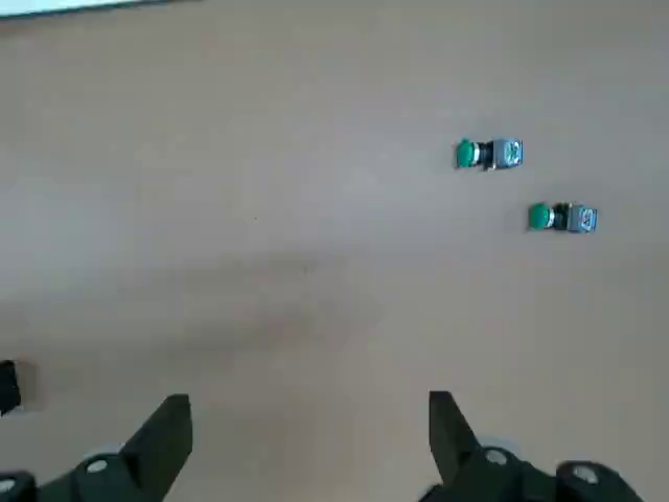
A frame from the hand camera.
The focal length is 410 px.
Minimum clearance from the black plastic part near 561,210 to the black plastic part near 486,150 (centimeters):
10
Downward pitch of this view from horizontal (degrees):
85
